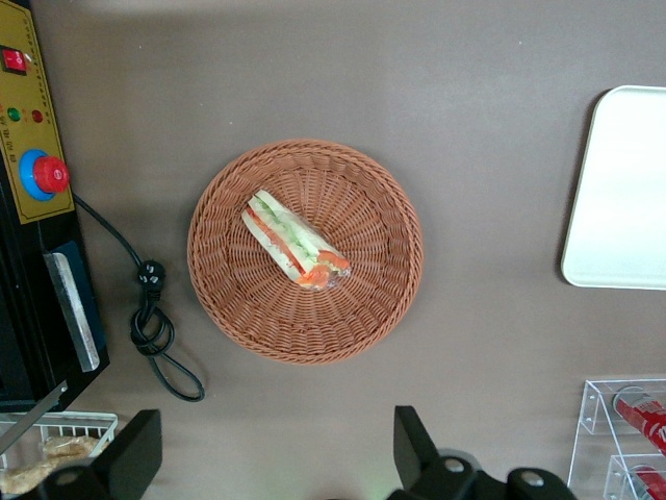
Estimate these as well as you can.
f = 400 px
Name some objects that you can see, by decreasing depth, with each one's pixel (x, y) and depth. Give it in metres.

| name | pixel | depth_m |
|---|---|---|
| white wire basket | [27, 450] | 0.632 |
| packaged bread | [57, 451] | 0.595 |
| red soda can | [641, 410] | 0.592 |
| white tray | [616, 236] | 0.555 |
| round wicker basket | [357, 205] | 0.526 |
| wrapped sandwich | [301, 252] | 0.465 |
| black machine | [51, 333] | 0.454 |

